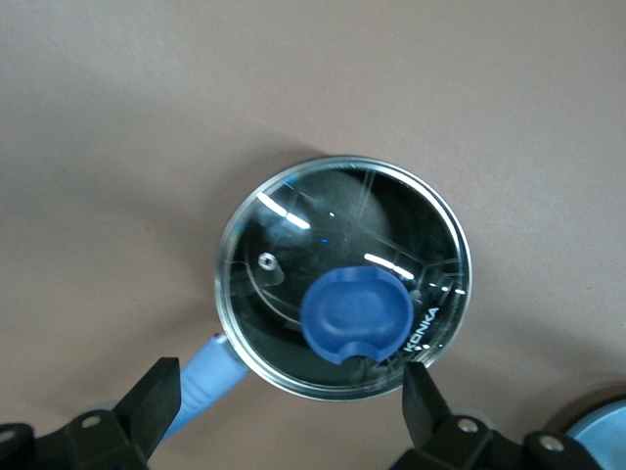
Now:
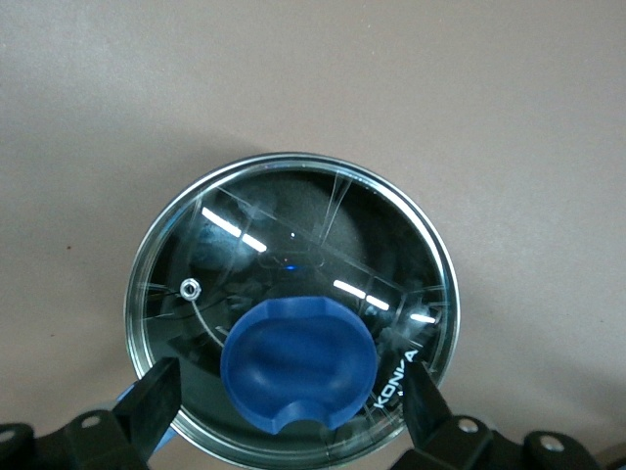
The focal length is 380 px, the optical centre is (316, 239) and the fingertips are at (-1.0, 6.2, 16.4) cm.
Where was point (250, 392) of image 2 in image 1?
[321, 334]
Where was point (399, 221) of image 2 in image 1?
[424, 207]
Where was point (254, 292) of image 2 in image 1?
[314, 263]
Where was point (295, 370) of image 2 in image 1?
[352, 319]
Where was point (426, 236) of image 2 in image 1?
[447, 220]
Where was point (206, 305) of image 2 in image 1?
[280, 273]
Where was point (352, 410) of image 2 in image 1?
[395, 347]
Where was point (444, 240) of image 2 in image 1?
[460, 222]
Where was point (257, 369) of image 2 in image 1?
[326, 318]
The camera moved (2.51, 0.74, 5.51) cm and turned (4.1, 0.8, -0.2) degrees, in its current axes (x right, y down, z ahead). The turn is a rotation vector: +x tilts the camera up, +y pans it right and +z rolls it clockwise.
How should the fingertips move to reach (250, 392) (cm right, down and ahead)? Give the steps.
Match in image 1: (321, 334)
Lens distortion: small
Corrected for the turn = (321, 334) rotated by (-4.1, -0.8, 0.2) degrees = (315, 363)
Shift in x = 315 - 250 = 65 px
Pixels from centre = 315 - 316 = -1 px
Depth = (focal length * move right - pixels from centre * move ahead) / shift = (380 * 2.51 - (-1) * 5.51) / 65 = (953.8 - (-5.51)) / 65 = 959.31 / 65 = 14.8 cm
Right of the camera = (x - centre x) * depth / focal length = (250 - 316) * 14.8 / 380 = -2.6 cm
Down from the camera = (y - centre y) * depth / focal length = (392 - 239) * 14.8 / 380 = 6.0 cm
Offset = (right, down, depth) - fingertips = (-2.6, 6.0, 14.8) - (-1.0, 6.2, 16.4) = (-1.6, -0.2, -1.6) cm
Between the fingers? yes
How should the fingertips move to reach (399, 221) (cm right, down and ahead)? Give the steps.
Match in image 1: (424, 207)
Lens distortion: small
Corrected for the turn = (424, 207) rotated by (-4.1, -0.8, 0.2) degrees = (418, 235)
Shift in x = 418 - 399 = 19 px
Pixels from centre = 418 - 316 = 102 px
Depth = (focal length * move right - pixels from centre * move ahead) / shift = (380 * 2.51 - 102 * 5.51) / 19 = (953.8 - 562.02) / 19 = 391.78 / 19 = 20.6 cm
Right of the camera = (x - centre x) * depth / focal length = (399 - 316) * 20.6 / 380 = 4.5 cm
Down from the camera = (y - centre y) * depth / focal length = (221 - 239) * 20.6 / 380 = -1.0 cm
Offset = (right, down, depth) - fingertips = (4.5, -1.0, 20.6) - (-1.0, 6.2, 16.4) = (5.5, -7.2, 4.2) cm
Between the fingers? no
